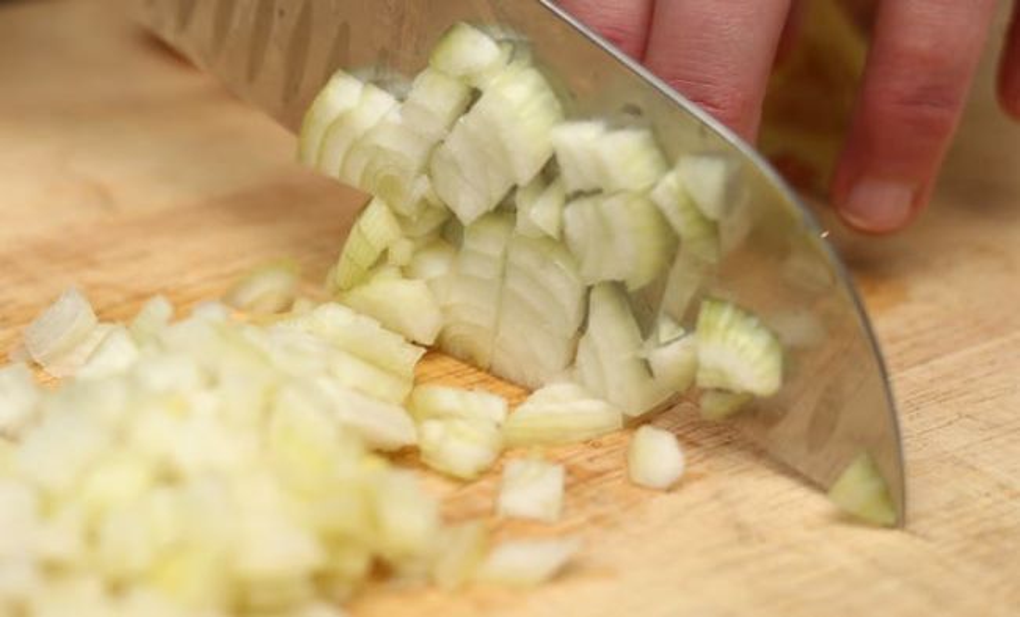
Find the depth of the diced onion piece near [537, 313].
378 millimeters

Find the depth of point [1003, 424].
374 millimeters

Find the depth of point [349, 343].
372 millimeters

